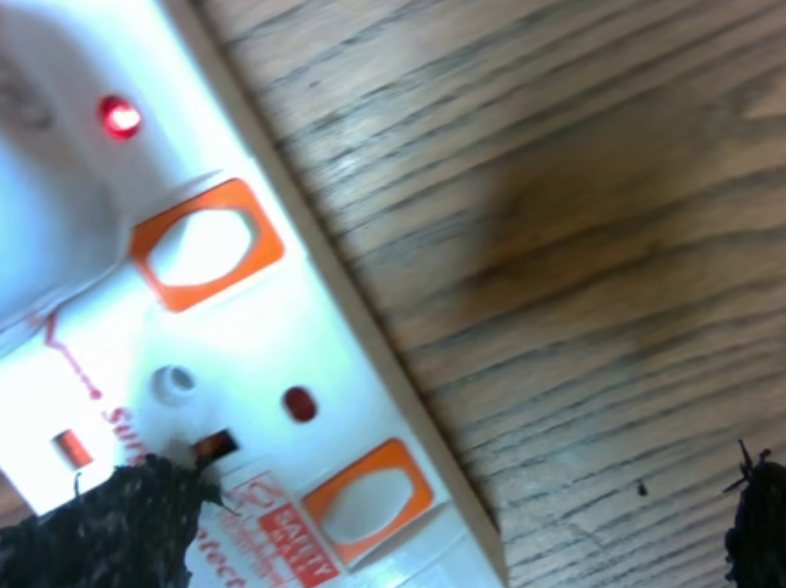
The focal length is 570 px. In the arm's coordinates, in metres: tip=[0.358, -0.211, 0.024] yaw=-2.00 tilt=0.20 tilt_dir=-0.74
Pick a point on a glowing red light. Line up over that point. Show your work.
Glowing red light: pixel (121, 119)
Going straight down, the gripper lands at: (462, 407)
Offset right in the picture ≈ -0.054 m
Offset up in the picture ≈ 0.061 m
Picture right, in the arm's axes = (cos(yaw), sin(yaw)) = (cos(-2.00), sin(-2.00)) = (-0.416, -0.909)
Picture up, in the arm's axes = (-sin(yaw), cos(yaw)) = (0.909, -0.416)
Move = offset right · picture right + offset up · picture up = -0.054 · (-0.416, -0.909) + 0.061 · (0.909, -0.416) = (0.078, 0.024) m
Target = tip + move = (0.358, -0.211) + (0.078, 0.024) = (0.436, -0.187) m
Distance to move = √(0.078² + 0.024²) = 0.082 m
Lined up already (within 0.02 m)? 0.082 ≥ 0.02, so no
